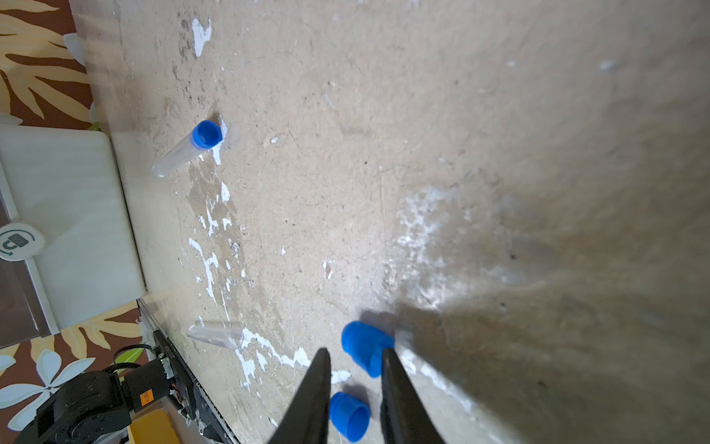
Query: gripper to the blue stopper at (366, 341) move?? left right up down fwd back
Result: Move 0.4 centimeters right, 0.2 centimeters up and 0.8 centimeters forward.
